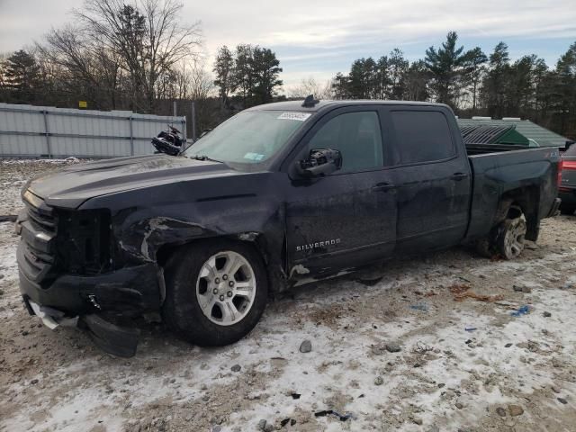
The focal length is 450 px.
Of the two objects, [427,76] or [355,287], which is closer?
[355,287]

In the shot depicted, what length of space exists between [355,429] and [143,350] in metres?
1.67

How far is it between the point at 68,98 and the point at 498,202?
36.0 m

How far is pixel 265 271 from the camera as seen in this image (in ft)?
11.6

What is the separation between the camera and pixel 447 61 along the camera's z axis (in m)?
48.2

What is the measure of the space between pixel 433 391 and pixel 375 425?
0.54 m

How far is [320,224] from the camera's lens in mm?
3715

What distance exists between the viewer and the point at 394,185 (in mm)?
4168

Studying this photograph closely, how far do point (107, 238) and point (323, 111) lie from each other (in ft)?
6.90

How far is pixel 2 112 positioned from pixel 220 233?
16.6 metres

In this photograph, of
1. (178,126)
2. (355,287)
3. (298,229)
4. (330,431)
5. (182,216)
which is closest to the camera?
(330,431)

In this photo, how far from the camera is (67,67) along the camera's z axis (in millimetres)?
33062

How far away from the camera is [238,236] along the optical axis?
10.7 ft

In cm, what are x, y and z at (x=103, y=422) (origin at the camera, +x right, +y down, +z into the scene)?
(-106, 118, 256)

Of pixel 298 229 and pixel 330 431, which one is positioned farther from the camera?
pixel 298 229

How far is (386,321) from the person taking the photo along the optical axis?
388 cm

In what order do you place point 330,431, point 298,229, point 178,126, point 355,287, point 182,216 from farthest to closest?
point 178,126, point 355,287, point 298,229, point 182,216, point 330,431

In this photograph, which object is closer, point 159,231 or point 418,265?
point 159,231

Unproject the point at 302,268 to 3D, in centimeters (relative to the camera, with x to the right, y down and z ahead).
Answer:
(12, 44, 371)

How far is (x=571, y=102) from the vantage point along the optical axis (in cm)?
4641

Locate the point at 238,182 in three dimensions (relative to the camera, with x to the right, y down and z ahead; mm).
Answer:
(-364, -251, 3314)

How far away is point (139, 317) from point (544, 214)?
5.21 metres

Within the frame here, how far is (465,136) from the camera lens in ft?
25.9
